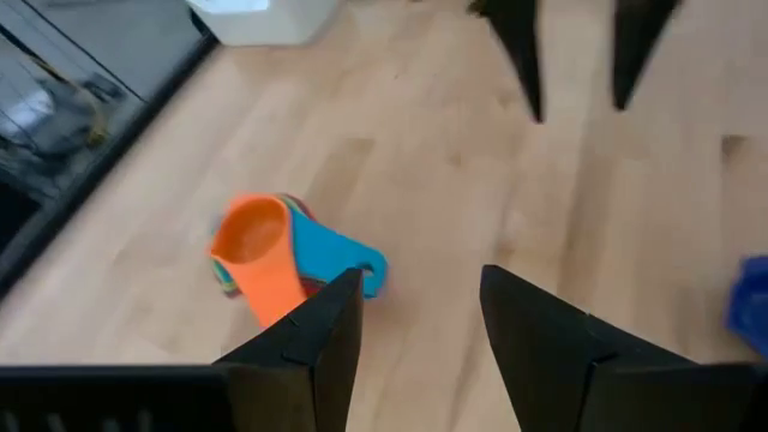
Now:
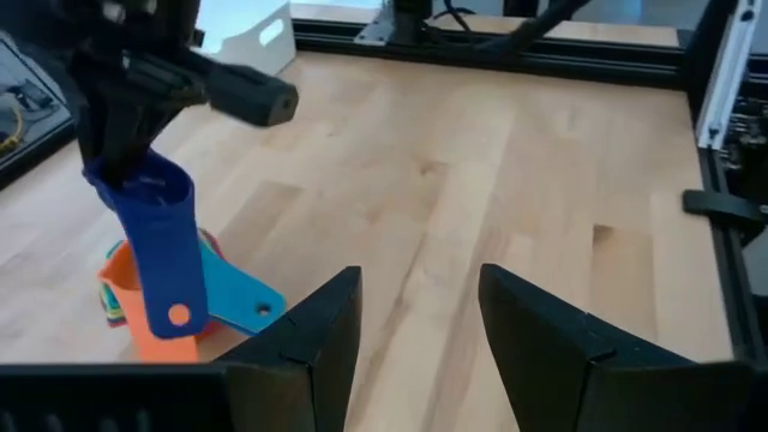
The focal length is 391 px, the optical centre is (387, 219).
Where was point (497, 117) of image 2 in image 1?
[582, 25]
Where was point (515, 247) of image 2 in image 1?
[623, 173]
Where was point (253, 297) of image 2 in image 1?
[353, 257]
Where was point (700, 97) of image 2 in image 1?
out of view
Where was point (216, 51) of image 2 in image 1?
[263, 7]
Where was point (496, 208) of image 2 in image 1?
[595, 133]
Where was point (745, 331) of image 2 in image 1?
out of view
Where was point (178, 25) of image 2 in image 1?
moved
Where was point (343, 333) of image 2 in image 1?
on the gripper
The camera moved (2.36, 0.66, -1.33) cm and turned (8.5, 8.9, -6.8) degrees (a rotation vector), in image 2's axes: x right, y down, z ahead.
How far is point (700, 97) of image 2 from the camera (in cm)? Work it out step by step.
Same point in image 1: out of view, so can't triangulate
Depth by eye ≈ 43.6 cm
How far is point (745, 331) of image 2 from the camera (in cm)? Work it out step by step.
Same point in image 1: out of view, so can't triangulate
Depth by eye ≈ 27.0 cm
